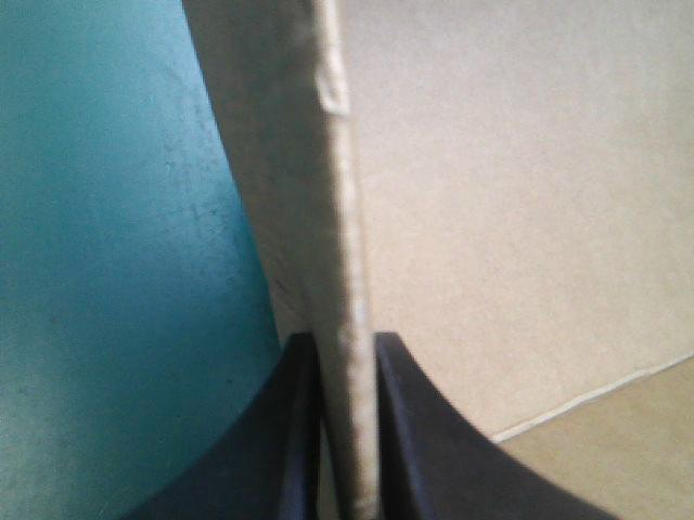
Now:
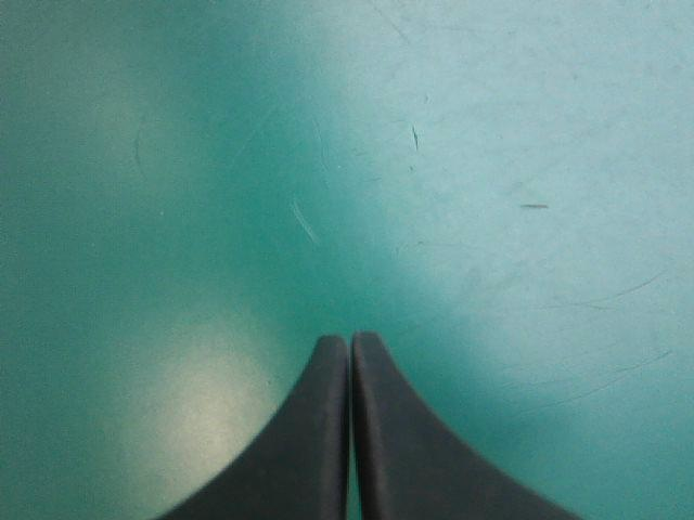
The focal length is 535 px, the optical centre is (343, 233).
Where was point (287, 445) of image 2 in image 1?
on the gripper
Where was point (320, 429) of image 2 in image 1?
on the gripper
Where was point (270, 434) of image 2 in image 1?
on the gripper
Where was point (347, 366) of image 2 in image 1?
on the gripper
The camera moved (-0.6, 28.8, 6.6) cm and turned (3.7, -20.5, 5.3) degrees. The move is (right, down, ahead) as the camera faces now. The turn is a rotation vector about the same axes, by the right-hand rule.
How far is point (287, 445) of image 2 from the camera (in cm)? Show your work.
In image 1: it moves with the camera, so can't triangulate
Depth by eye ≈ 7.5 cm
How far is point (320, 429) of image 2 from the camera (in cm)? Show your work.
In image 1: it moves with the camera, so can't triangulate
Depth by eye ≈ 7.9 cm
